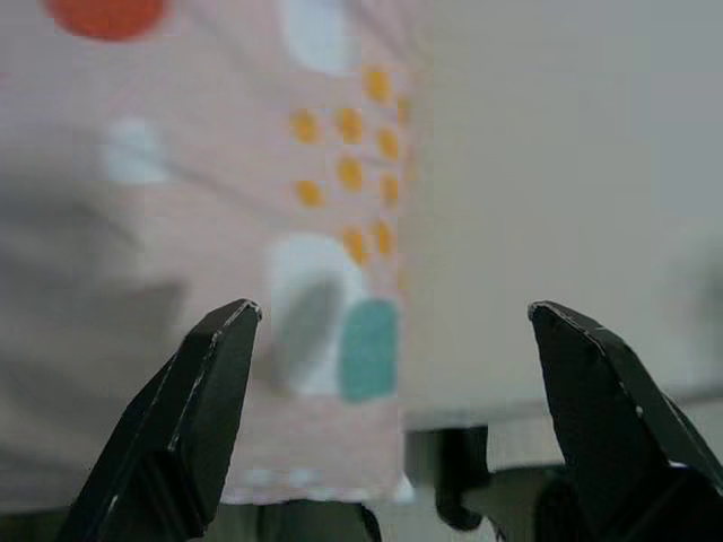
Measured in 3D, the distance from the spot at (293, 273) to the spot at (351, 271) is 2.9 centimeters.
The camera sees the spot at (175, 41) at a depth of 17.8 centimeters.
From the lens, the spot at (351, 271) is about 20.7 centimeters away.
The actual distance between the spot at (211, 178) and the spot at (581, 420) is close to 15.2 centimeters.
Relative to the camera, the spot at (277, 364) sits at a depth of 19.2 centimeters.
